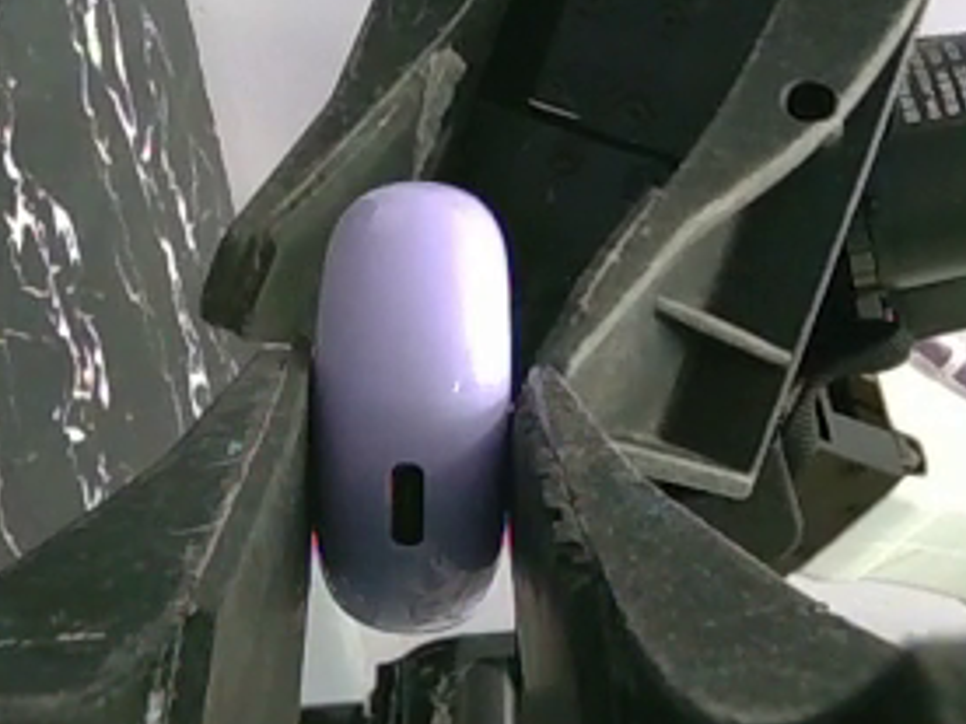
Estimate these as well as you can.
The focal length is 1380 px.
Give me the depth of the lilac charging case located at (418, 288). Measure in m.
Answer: 0.136 metres.
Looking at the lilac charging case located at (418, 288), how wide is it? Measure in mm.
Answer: 19 millimetres.
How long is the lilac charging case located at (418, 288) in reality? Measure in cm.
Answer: 4.6 centimetres.
